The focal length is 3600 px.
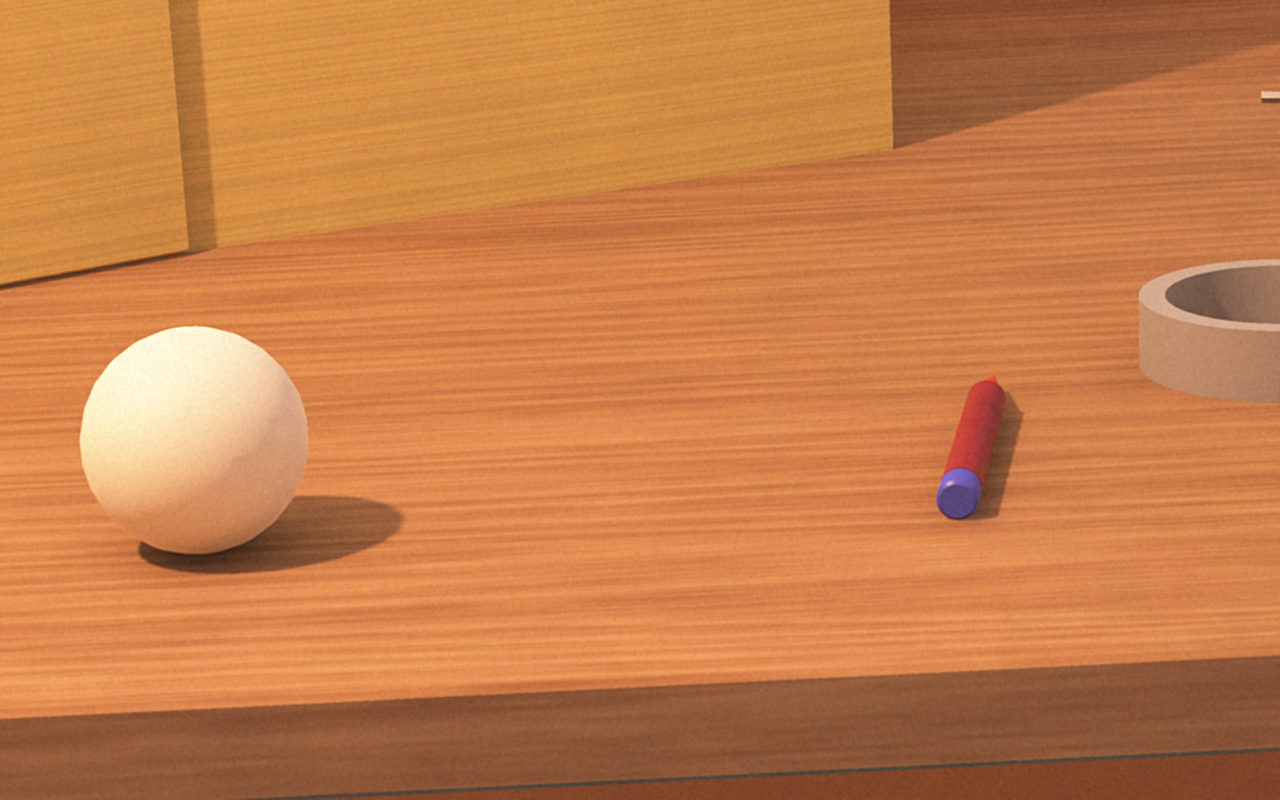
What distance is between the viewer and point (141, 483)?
1029mm

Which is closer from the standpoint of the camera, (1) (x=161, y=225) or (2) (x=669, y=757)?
(2) (x=669, y=757)

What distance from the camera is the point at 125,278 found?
1390 millimetres

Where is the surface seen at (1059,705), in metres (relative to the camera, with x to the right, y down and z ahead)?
(0.111, 0.081, 0.949)

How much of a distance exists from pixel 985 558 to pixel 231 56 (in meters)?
0.502

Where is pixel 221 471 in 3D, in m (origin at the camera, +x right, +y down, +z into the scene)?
(-0.120, 0.020, 1.028)

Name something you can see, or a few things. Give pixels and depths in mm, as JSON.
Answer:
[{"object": "marker", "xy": [971, 450], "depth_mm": 1085}]

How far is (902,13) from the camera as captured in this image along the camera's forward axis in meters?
1.860

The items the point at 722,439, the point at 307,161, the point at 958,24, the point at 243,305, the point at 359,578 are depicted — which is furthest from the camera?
the point at 958,24

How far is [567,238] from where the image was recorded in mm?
1420

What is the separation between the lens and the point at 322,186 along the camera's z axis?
1444 mm

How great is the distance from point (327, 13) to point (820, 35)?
0.221m

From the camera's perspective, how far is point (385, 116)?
1448 mm

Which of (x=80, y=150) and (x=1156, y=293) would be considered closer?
(x=1156, y=293)

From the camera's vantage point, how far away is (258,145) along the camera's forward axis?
142.9 cm

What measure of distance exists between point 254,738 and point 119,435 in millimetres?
124

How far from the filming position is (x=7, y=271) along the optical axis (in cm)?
138.0

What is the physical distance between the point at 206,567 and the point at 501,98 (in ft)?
1.498
